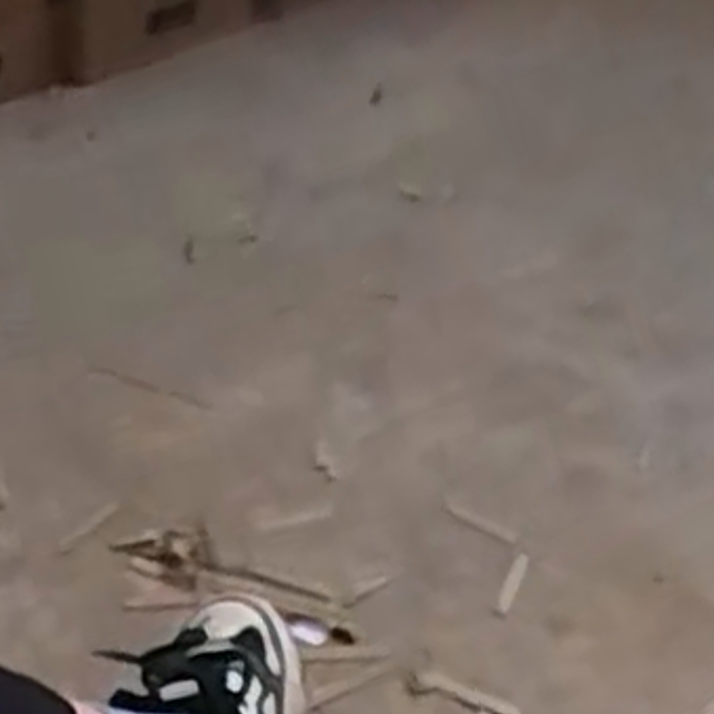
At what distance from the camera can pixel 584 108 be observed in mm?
1459

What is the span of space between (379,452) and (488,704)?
245 millimetres

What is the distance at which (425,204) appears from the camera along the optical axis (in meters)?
1.29

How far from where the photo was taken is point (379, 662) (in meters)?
0.87

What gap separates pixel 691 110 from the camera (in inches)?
56.69

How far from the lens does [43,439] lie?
110.9cm

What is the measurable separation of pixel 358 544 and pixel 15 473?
321 mm

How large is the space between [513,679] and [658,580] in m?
0.14

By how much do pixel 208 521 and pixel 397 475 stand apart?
139 millimetres

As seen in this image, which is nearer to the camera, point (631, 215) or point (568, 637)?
point (568, 637)

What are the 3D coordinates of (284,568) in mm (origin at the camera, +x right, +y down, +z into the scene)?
(-48, 141, 930)

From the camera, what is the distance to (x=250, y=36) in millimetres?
1561

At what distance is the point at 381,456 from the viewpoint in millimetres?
1022

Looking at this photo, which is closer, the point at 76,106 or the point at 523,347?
the point at 523,347

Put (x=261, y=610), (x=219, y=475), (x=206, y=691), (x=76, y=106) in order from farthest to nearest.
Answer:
(x=76, y=106), (x=219, y=475), (x=261, y=610), (x=206, y=691)

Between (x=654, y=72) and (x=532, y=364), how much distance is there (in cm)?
53.6

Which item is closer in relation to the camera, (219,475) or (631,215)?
(219,475)

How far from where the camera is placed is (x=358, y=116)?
4.677ft

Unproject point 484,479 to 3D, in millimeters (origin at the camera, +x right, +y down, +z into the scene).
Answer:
(91, 88, 995)

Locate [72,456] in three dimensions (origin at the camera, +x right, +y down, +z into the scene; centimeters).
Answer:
(-22.6, 8.0, 111.5)

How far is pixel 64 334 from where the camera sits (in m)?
1.10

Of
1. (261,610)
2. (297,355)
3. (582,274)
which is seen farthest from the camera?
(582,274)

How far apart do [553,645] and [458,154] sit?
0.65 metres
